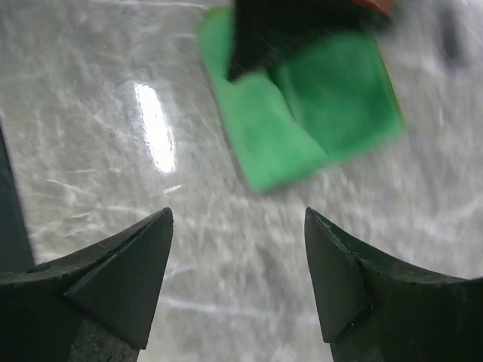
Q: Side of the green cloth at [311, 115] with respect to the end effector: left or right?
A: Right!
Q: Does the TCP fall short of the green cloth at [311, 115] after 5.9 centimeters along its heading? Return a boolean.
A: True
